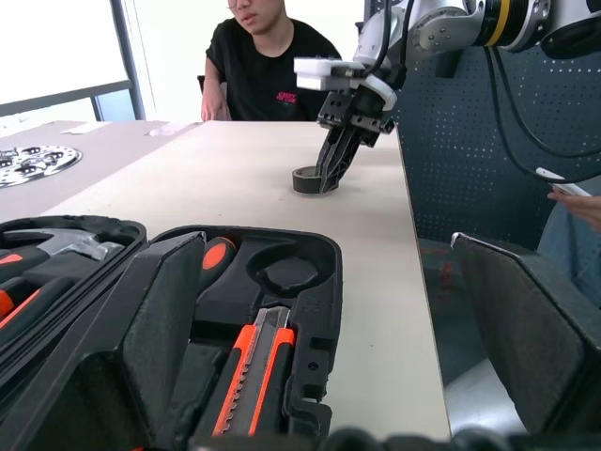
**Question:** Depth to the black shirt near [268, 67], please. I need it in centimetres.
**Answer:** 98.1 cm

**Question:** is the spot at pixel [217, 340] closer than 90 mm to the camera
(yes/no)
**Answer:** no

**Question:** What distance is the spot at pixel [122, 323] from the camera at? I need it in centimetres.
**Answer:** 6.0 cm

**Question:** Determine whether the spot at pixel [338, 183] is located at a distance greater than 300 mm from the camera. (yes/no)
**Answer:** yes

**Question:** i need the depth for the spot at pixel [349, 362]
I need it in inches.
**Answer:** 7.9 in

